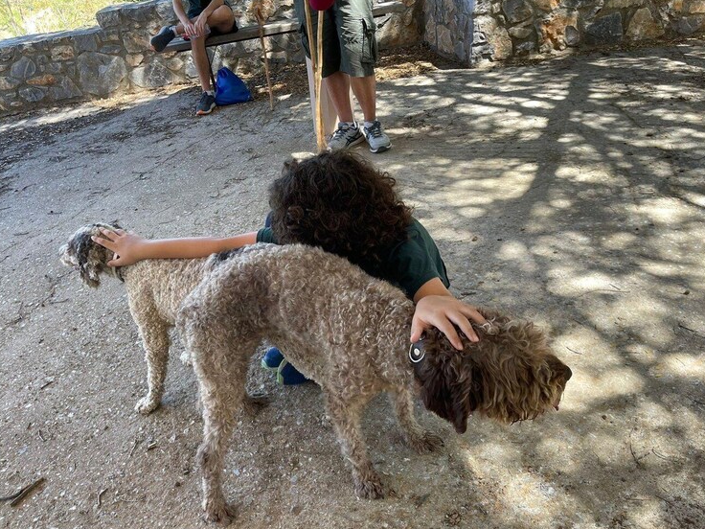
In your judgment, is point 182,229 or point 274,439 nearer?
point 274,439

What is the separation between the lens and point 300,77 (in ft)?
23.4

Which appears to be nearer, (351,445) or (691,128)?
(351,445)

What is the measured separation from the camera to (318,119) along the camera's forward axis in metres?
2.48

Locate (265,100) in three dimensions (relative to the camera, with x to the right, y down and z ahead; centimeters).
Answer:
(-111, -210, 661)

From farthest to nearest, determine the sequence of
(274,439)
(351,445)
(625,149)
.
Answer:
(625,149) > (274,439) > (351,445)

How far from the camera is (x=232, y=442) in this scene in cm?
228

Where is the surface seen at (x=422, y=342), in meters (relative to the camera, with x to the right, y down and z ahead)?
(0.20, 0.22, 1.45)

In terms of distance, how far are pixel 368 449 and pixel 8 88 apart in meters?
8.08

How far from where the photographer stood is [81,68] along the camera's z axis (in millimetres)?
7537

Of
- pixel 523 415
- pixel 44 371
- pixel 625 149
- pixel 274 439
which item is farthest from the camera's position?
pixel 625 149

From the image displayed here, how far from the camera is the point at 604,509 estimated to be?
5.72ft

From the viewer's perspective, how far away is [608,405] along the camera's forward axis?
2.08 metres

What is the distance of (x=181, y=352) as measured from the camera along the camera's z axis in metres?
2.82

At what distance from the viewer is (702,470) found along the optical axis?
5.92 feet

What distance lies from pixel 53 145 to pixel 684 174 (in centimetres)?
670

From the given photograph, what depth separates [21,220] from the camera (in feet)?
15.3

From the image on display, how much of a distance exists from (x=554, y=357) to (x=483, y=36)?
18.5 ft

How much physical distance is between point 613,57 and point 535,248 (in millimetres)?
4098

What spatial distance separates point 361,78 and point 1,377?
329 cm

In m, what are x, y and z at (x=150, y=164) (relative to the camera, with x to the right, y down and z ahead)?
(-2.11, -1.05, 5.41)

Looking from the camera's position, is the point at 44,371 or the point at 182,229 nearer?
the point at 44,371

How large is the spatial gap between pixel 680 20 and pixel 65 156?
739 cm
